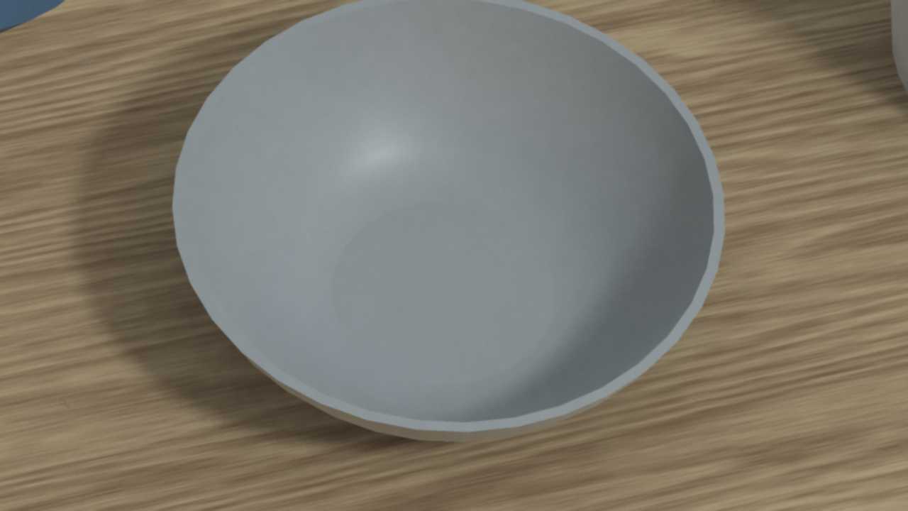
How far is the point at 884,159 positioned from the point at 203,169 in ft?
0.681

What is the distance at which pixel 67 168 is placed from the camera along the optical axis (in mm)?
1003

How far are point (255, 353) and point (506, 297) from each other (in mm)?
96

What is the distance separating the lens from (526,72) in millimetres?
994

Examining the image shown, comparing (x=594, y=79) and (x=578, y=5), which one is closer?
(x=594, y=79)

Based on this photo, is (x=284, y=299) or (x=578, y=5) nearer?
(x=284, y=299)

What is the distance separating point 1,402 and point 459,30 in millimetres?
170

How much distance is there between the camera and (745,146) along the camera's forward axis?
1.019 m

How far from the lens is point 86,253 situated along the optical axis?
38.80 inches

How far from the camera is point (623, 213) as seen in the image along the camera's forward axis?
0.981 meters

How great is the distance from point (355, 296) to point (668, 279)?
0.296 feet

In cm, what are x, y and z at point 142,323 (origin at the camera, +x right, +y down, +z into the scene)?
(-8.8, 1.9, 97.2)

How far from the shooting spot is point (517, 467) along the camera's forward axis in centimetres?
94.8

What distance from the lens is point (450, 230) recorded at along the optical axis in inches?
39.02

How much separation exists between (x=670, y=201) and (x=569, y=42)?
5.6 centimetres

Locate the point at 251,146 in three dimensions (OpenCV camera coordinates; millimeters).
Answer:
(-58, -31, 975)

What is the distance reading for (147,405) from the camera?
955 millimetres

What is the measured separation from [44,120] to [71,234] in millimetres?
43

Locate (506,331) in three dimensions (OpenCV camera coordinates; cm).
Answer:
(1.5, 2.2, 97.1)

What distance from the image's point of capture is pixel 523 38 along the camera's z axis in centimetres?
99.0

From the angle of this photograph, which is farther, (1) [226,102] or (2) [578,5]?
(2) [578,5]
